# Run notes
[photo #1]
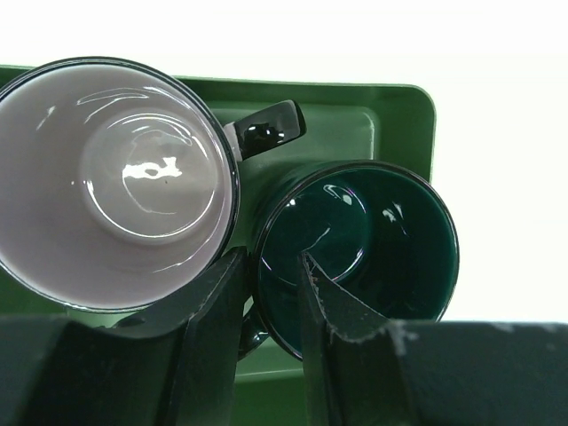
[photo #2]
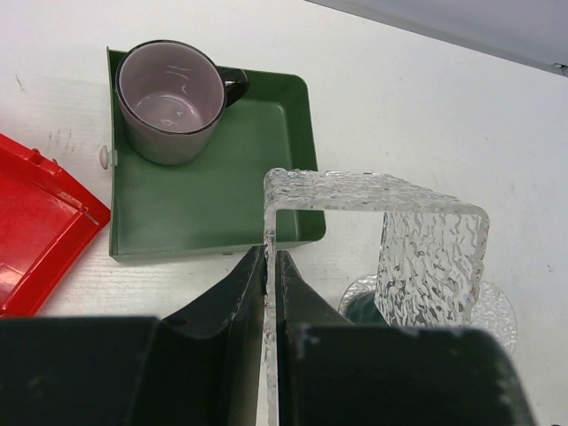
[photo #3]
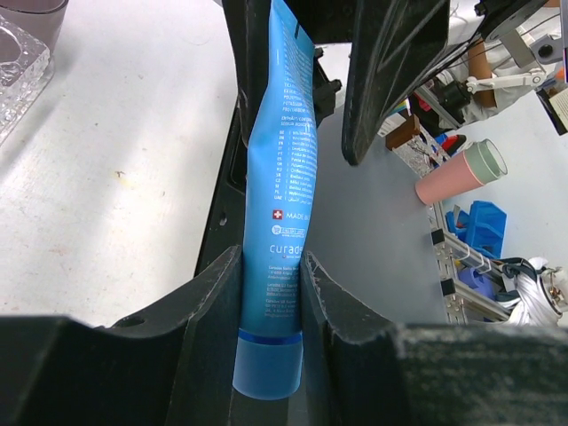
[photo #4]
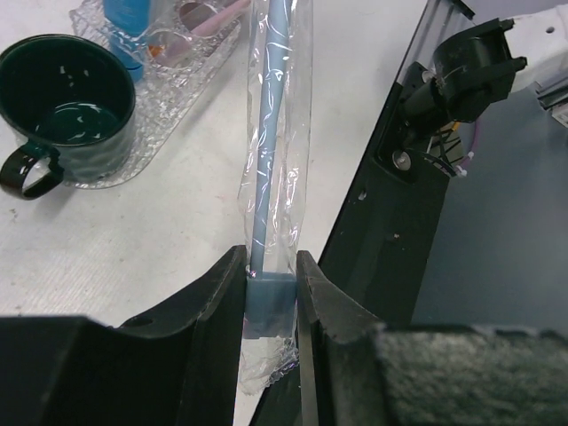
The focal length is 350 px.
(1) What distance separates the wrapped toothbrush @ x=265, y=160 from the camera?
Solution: I'd estimate 136 millimetres.
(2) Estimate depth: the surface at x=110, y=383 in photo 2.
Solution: It's about 30 millimetres away.
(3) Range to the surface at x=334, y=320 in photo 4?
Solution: I'd say 75 millimetres.
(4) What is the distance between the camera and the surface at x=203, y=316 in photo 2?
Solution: Depth: 77 millimetres.
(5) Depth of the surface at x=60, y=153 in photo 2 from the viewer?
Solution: Its depth is about 327 millimetres.
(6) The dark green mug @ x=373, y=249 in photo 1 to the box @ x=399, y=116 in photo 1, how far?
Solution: The distance is about 74 millimetres.
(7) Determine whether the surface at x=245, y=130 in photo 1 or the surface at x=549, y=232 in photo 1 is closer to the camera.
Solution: It's the surface at x=245, y=130 in photo 1.
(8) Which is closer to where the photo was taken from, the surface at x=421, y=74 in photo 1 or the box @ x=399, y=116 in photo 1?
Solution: The closer one is the box @ x=399, y=116 in photo 1.
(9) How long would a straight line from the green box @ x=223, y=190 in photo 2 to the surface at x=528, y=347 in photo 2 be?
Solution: 488 millimetres or so.
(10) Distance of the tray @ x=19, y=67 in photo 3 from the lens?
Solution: Depth: 258 millimetres.
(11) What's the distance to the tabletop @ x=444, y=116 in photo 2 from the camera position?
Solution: Its depth is about 537 millimetres.
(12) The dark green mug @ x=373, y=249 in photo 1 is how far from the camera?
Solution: Estimated at 197 millimetres.
